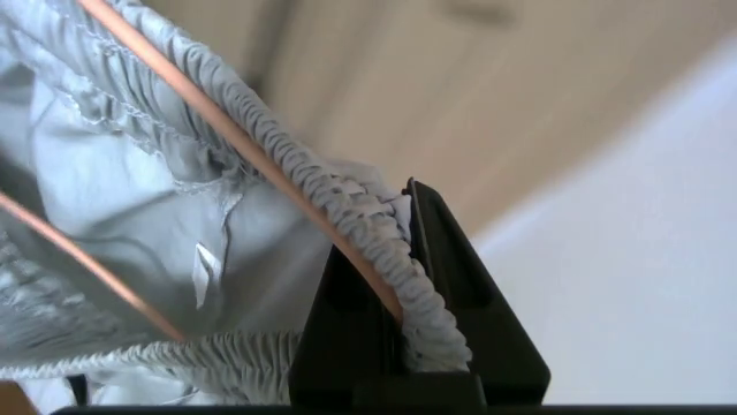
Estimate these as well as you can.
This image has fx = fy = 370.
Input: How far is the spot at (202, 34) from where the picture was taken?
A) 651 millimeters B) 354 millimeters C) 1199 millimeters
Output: A)
